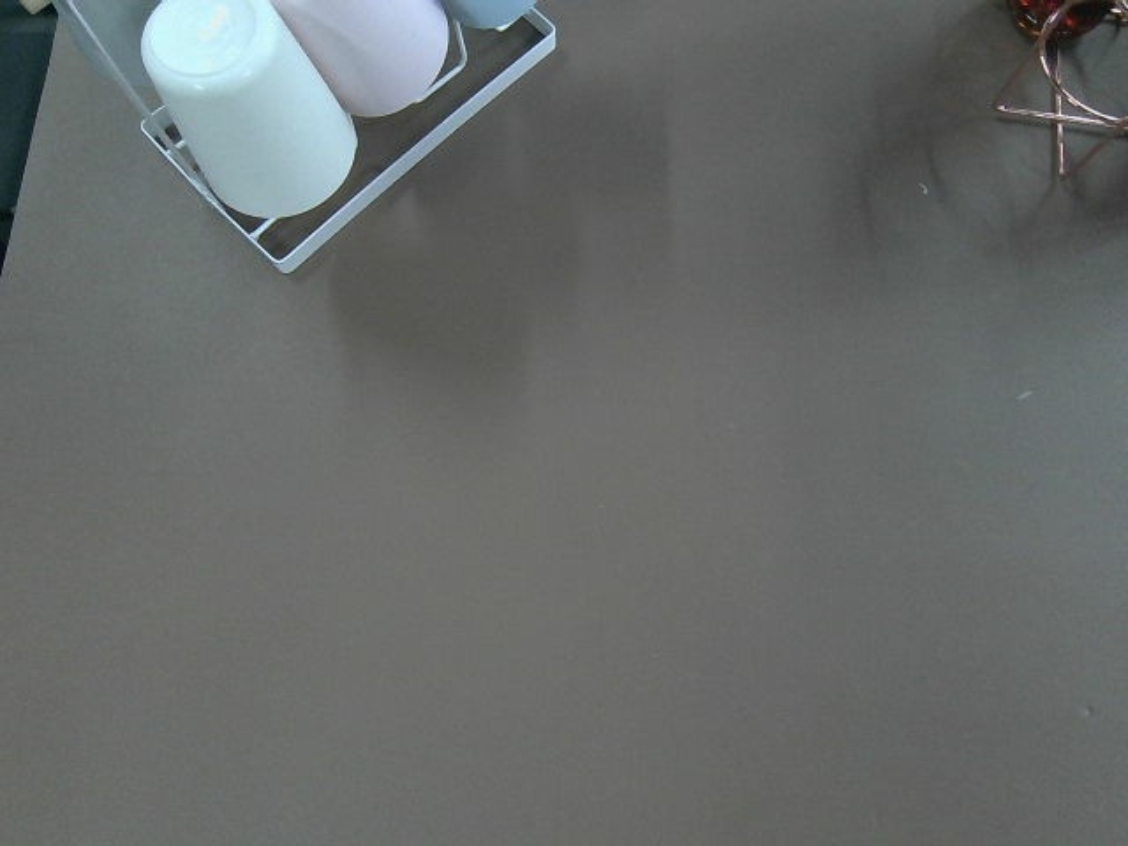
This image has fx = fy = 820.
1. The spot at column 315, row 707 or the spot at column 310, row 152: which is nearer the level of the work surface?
the spot at column 315, row 707
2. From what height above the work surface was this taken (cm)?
~44.1 cm
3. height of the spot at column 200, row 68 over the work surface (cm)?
~16.5 cm
